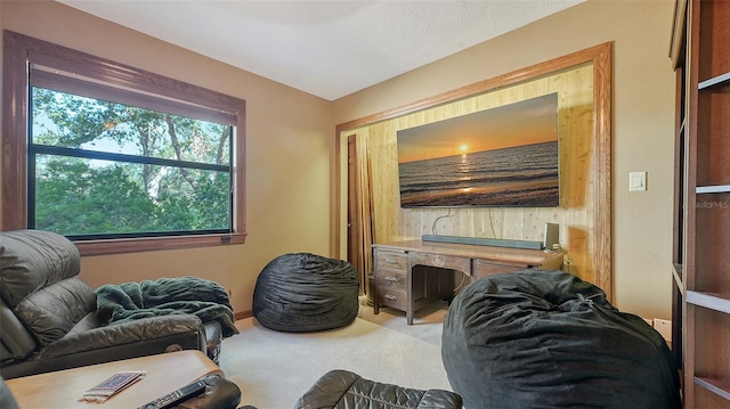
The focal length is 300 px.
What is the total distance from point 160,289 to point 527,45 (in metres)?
3.26

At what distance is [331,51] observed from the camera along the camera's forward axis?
9.02 ft

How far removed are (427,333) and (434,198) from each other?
4.35ft

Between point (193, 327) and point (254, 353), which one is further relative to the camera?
point (254, 353)

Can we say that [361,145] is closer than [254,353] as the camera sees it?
No

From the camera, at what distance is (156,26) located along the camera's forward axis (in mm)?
2389

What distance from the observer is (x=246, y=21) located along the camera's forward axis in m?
2.30

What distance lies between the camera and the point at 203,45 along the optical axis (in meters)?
2.65

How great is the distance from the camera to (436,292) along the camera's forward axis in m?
3.32

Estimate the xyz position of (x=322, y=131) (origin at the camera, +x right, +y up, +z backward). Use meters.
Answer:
(-0.55, 0.94, -3.89)

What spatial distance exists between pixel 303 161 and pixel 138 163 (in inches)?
64.2

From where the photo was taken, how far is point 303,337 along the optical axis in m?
2.56

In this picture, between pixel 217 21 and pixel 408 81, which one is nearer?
pixel 217 21

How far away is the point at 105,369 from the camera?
3.45ft

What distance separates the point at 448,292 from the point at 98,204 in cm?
338

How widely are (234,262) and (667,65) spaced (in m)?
3.69

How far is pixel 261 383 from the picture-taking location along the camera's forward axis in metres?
1.88

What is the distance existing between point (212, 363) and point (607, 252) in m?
2.42

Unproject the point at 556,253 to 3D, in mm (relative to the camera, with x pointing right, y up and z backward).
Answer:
(1494, -383, -2352)

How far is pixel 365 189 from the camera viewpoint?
3926 millimetres

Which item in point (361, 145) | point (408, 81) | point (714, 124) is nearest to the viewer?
point (714, 124)

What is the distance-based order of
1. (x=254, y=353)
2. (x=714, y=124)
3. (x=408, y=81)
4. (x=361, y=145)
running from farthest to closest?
(x=361, y=145)
(x=408, y=81)
(x=254, y=353)
(x=714, y=124)

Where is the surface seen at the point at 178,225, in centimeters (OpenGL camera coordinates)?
(-173, -19, -279)
